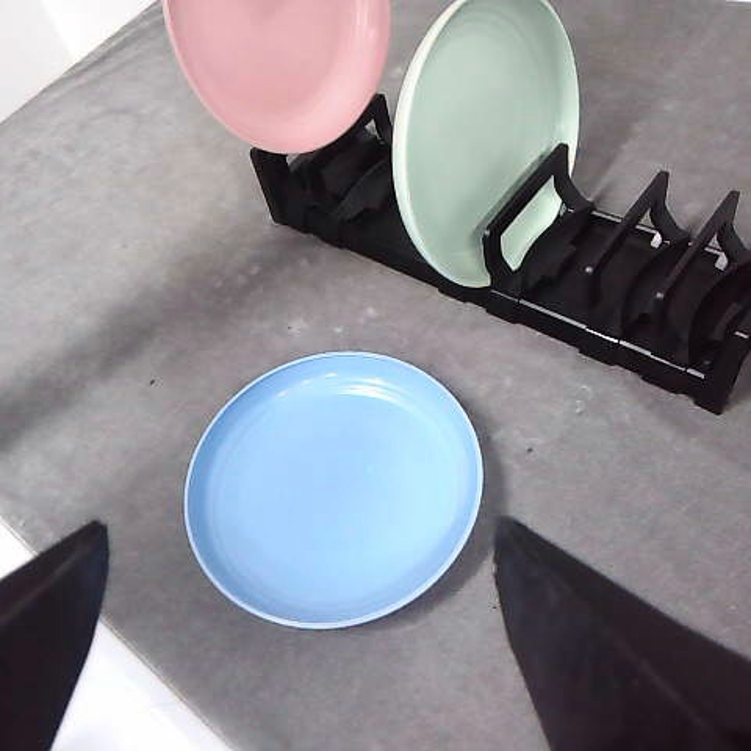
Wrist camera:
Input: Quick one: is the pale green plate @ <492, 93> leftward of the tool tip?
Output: no
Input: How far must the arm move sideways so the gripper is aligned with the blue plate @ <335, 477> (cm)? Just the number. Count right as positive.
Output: 2.4
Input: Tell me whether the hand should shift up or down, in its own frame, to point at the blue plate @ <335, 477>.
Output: down
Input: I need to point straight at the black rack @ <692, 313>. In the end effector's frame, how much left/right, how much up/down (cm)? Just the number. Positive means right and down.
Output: [25.8, 6.0]
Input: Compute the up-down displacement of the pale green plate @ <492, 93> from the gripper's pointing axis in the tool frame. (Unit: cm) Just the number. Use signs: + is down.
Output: -7.6
